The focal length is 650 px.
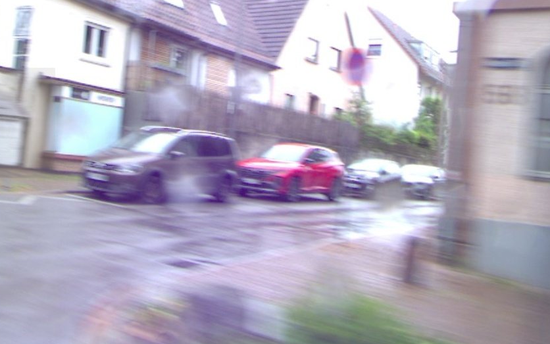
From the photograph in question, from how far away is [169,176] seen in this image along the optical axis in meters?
14.2

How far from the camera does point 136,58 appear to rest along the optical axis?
22.0m

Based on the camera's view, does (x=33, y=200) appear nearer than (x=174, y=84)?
Yes

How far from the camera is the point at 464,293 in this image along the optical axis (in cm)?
755

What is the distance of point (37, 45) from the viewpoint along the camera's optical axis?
18554mm

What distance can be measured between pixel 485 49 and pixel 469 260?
2.66m

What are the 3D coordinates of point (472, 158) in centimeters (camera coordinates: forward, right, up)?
(882, 257, 18)

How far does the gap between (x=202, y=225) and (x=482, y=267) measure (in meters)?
4.76

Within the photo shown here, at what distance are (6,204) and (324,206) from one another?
9492mm

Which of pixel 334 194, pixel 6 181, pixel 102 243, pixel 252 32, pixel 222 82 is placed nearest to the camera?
pixel 102 243

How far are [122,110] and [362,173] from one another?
29.3 ft

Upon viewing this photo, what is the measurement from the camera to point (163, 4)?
24.0 meters

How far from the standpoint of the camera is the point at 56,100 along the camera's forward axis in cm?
1908

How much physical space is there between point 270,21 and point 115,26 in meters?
13.9

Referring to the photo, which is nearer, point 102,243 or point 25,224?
point 102,243

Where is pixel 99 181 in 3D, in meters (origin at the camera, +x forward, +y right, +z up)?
(13.54, -3.75, -0.21)

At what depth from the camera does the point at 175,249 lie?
8.68m

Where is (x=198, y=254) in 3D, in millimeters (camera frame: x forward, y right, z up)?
(8587, -1026, -1049)

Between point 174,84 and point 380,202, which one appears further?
point 380,202

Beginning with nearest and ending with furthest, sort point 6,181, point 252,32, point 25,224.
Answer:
point 25,224 < point 6,181 < point 252,32

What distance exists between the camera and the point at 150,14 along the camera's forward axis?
888 inches

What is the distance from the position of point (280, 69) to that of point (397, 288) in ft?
73.8

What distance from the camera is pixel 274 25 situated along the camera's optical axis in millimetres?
33319
